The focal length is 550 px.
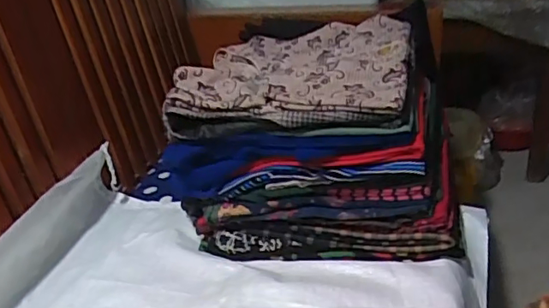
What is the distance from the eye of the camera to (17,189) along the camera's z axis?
0.665 m

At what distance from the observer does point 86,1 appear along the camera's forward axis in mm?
847

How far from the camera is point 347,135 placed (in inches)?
24.16

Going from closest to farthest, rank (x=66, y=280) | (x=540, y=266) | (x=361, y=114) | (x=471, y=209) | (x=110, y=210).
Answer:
(x=361, y=114)
(x=66, y=280)
(x=471, y=209)
(x=110, y=210)
(x=540, y=266)

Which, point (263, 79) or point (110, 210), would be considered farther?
point (110, 210)

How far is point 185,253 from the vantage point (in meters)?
0.685

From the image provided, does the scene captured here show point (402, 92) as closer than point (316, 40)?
Yes

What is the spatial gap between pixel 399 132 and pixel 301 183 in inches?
5.13

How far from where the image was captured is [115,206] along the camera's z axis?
0.815 meters

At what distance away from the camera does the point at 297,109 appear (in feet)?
2.009

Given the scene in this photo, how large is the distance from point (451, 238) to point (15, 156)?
20.52 inches

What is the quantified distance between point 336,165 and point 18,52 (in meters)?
0.410

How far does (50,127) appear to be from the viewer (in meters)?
0.733

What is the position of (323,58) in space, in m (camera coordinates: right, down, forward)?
(0.066, -0.129, 0.747)

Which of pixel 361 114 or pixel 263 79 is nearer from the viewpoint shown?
pixel 361 114

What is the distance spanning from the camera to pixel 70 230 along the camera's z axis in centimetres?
72.8

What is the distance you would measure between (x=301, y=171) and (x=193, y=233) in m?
0.177

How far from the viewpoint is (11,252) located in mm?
621

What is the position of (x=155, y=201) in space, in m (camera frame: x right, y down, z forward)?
(-0.177, 0.071, 0.828)

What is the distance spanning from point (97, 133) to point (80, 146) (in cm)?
4.5

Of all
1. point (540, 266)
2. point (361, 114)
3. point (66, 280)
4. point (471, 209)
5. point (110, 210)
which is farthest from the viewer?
point (540, 266)

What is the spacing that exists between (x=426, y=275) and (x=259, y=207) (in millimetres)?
208

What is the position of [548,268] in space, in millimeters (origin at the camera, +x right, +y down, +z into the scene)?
(610, 254, 1217)
